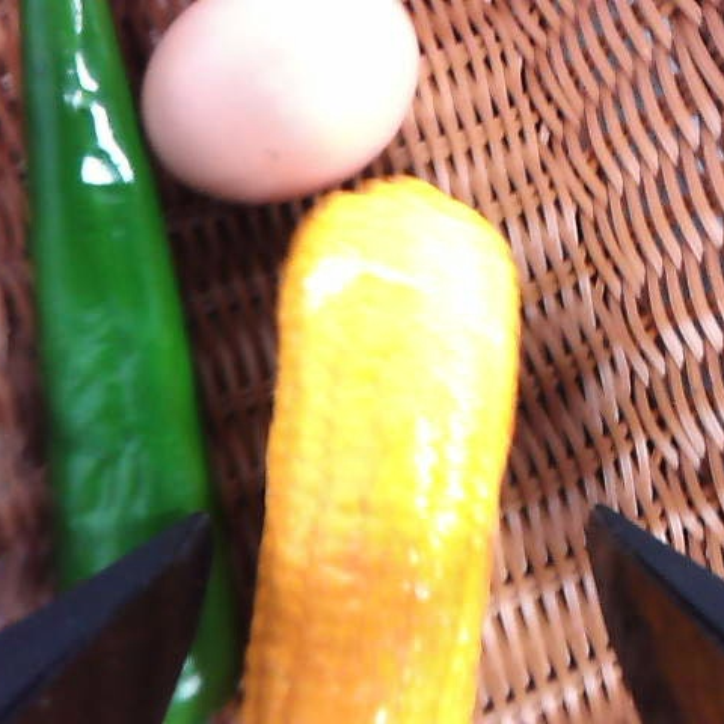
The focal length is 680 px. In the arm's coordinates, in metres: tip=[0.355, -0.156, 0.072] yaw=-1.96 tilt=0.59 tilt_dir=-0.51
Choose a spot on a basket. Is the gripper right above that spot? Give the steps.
Basket: at (693, 302)
Spot straight below the gripper: (407, 527)
Offset right in the picture ≈ 0.068 m
Offset up in the picture ≈ 0.051 m
Picture right, in the arm's axes = (cos(yaw), sin(yaw)) = (cos(-1.96), sin(-1.96)) = (-0.379, -0.925)
Picture up, in the arm's axes = (-sin(yaw), cos(yaw)) = (0.925, -0.379)
Move = offset right * picture right + offset up * picture up = 0.068 * (-0.379, -0.925) + 0.051 * (0.925, -0.379) = (0.021, -0.082) m
Target = tip + move = (0.355, -0.156) + (0.021, -0.082) = (0.376, -0.238) m
Distance to move = sqrt(0.021^2 + (-0.082)^2) = 0.085 m
Lined up (within 0.02 m)? 0.085 >= 0.02, so no
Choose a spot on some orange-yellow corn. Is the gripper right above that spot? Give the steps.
Orange-yellow corn: at (391, 454)
Spot straight below the gripper: (407, 527)
Offset right in the picture ≈ -0.003 m
Offset up in the picture ≈ 0.013 m
Picture right, in the arm's axes = (cos(yaw), sin(yaw)) = (cos(-1.96), sin(-1.96)) = (-0.379, -0.925)
Picture up, in the arm's axes = (-sin(yaw), cos(yaw)) = (0.925, -0.379)
Move = offset right * picture right + offset up * picture up = -0.003 * (-0.379, -0.925) + 0.013 * (0.925, -0.379) = (0.013, -0.002) m
Target = tip + move = (0.355, -0.156) + (0.013, -0.002) = (0.368, -0.158) m
Distance to move = sqrt(0.013^2 + (-0.002)^2) = 0.013 m
Lined up (within 0.02 m)? 0.013 < 0.02, so yes
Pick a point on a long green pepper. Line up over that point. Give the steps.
Long green pepper: at (112, 334)
Spot straight below the gripper: (407, 527)
Offset right in the picture ≈ -0.057 m
Offset up in the picture ≈ 0.037 m
Picture right, in the arm's axes = (cos(yaw), sin(yaw)) = (cos(-1.96), sin(-1.96)) = (-0.379, -0.925)
Picture up, in the arm's axes = (-sin(yaw), cos(yaw)) = (0.925, -0.379)
Move = offset right * picture right + offset up * picture up = -0.057 * (-0.379, -0.925) + 0.037 * (0.925, -0.379) = (0.056, 0.039) m
Target = tip + move = (0.355, -0.156) + (0.056, 0.039) = (0.411, -0.117) m
Distance to move = sqrt(0.056^2 + 0.039^2) = 0.068 m
Lined up before moving (within 0.02 m)? 0.068 >= 0.02, so no
